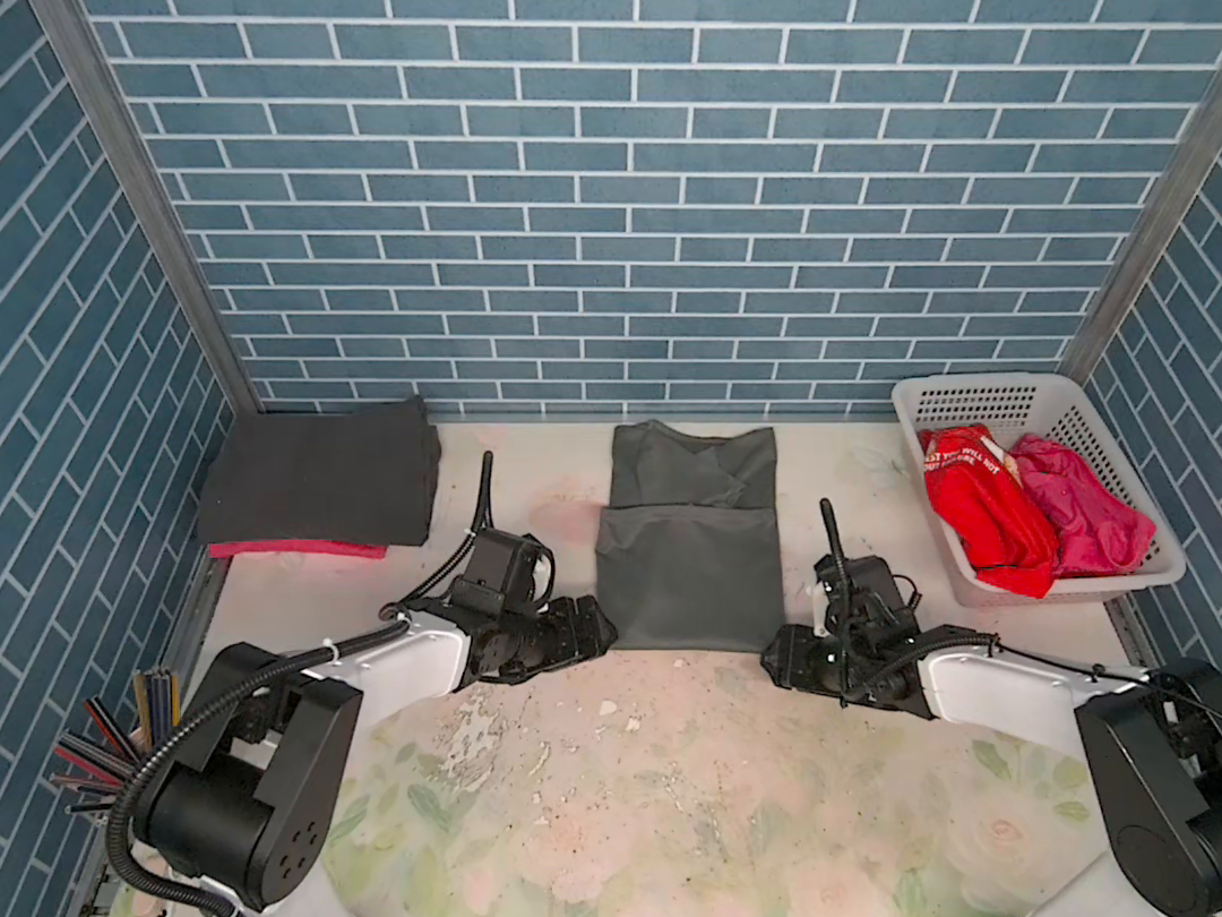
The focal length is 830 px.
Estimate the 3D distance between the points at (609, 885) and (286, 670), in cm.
46.0
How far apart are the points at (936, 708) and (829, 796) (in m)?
0.262
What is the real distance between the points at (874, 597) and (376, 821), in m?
0.554
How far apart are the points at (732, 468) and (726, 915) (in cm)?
57.2
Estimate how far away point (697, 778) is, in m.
0.897
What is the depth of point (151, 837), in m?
0.478
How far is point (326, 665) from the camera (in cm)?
53.3
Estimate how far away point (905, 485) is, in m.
1.177
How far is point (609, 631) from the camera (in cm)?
91.6
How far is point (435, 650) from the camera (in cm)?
63.5
